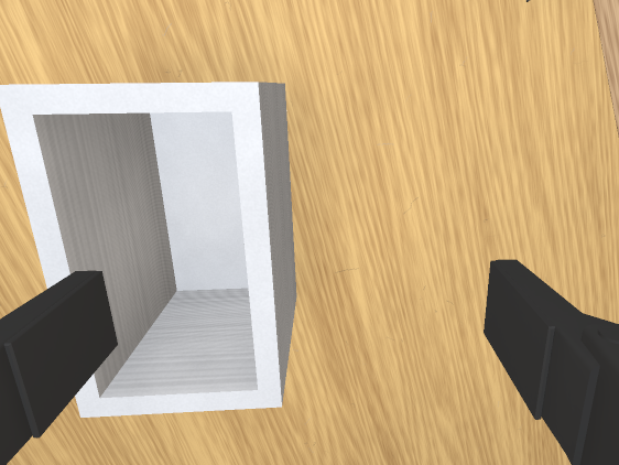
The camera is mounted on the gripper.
Operator: Distance of pixel (279, 105) from the gripper fingertips? I need it in mm.
Robot: 75 millimeters.
Operator: In gripper-forward terms, how far away is the bin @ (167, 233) from the tips? I need it in mm.
Robot: 80 millimeters.
Operator: How far should you strafe to line up with the bin? I need it in mm.
Robot: 67 millimeters left.
Operator: What two moves in the plane normal to the approach direction would put the TCP in line with pixel (597, 116)? I need it in mm.
Robot: 126 millimeters right; 38 millimeters up.
